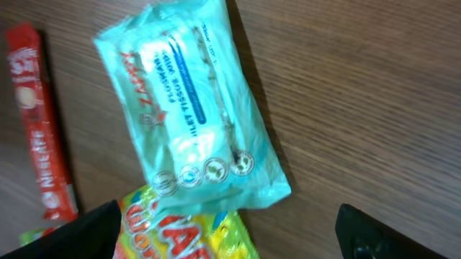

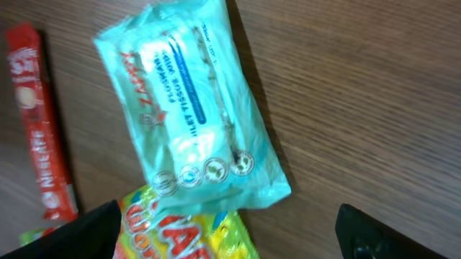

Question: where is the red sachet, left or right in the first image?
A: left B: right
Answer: A

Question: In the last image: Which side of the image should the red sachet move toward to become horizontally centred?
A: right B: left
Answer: A

